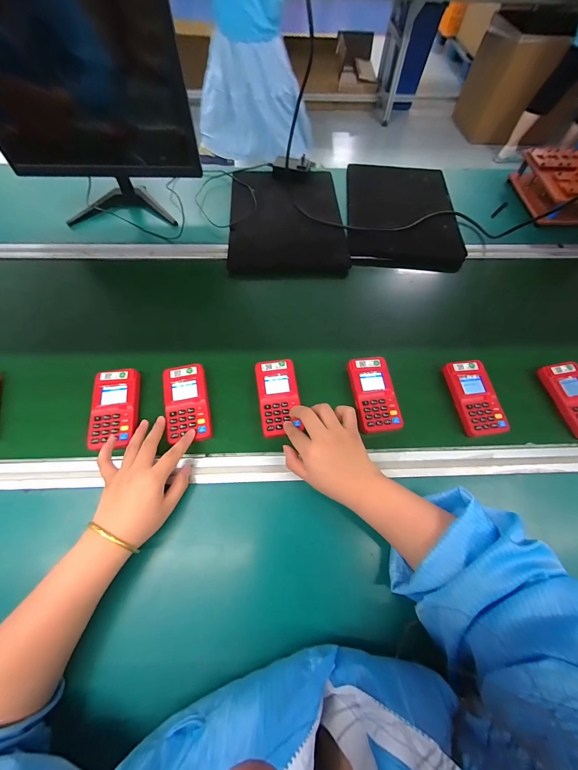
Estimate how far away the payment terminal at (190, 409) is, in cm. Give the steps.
Edges: (186, 365), (195, 441)
Real size ≈ 11.4 cm
Size in the image = sqrt((195 - 186)^2 + (441 - 365)^2) = 77 px
Focal length ≈ 290 px
Distance from the camera = focal length * real size / size in the image = 290 * 11.4 / 77 = 42.9 cm
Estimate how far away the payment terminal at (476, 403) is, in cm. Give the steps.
Edges: (460, 361), (490, 435)
Real size ≈ 12.6 cm
Size in the image = sqrt((490 - 460)^2 + (435 - 361)^2) = 80 px
Distance from the camera = focal length * real size / size in the image = 290 * 12.6 / 80 = 45.7 cm
